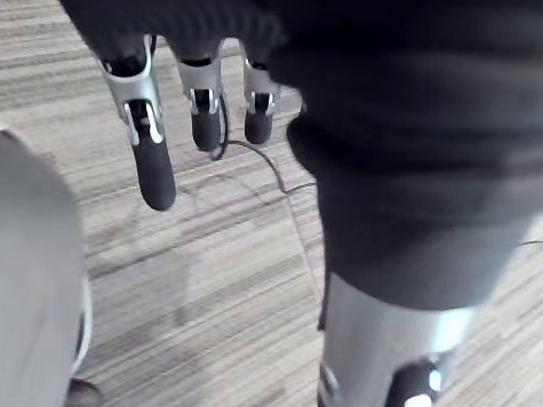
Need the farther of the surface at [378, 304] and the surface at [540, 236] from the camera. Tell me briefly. It would be the surface at [540, 236].
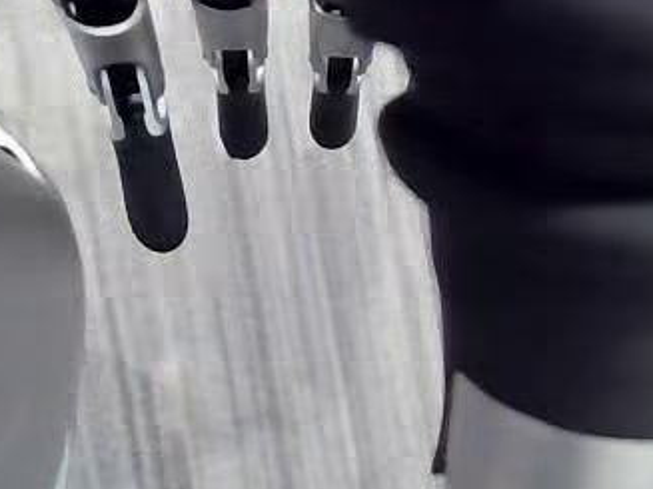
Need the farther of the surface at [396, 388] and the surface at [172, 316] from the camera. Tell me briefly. It would be the surface at [396, 388].
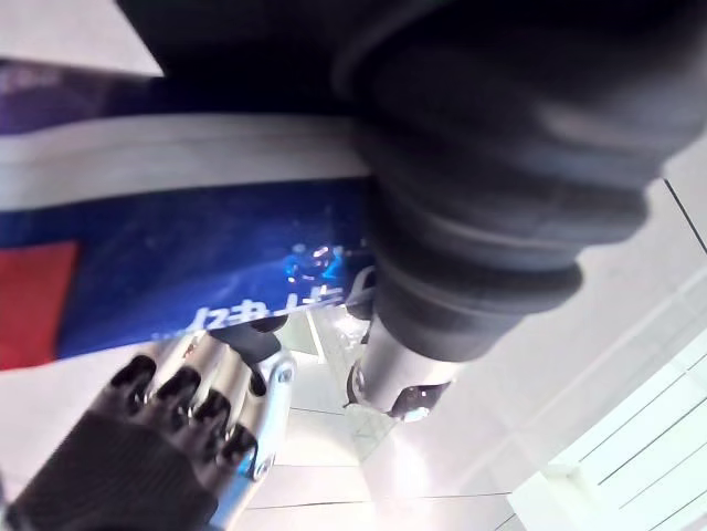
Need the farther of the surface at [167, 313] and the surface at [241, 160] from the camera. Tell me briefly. It would be the surface at [167, 313].
